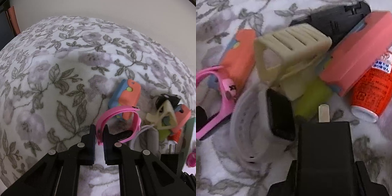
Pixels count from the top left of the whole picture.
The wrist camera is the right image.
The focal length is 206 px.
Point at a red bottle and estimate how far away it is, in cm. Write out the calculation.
Location: (376, 84)
Endpoints: (362, 76), (391, 98)
Size in pixels = sqrt((391 - 362)^2 + (98 - 76)^2) = 36 px
Real size: about 2.6 cm
Distance from the camera = focal length * real size / size in pixels = 206 * 2.6 / 36 = 14.9 cm
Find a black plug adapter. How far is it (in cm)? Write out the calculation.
Location: (324, 164)
Endpoints: (296, 174), (357, 174)
Size in pixels = 357 - 296 = 61 px
Real size: about 2.9 cm
Distance from the camera = focal length * real size / size in pixels = 206 * 2.9 / 61 = 9.8 cm
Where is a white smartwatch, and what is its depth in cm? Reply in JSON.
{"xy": [268, 121], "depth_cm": 13.0}
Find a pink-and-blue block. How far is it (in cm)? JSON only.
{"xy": [361, 51], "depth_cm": 13.1}
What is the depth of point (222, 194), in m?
0.149
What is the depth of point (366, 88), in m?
0.137
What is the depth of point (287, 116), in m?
0.146
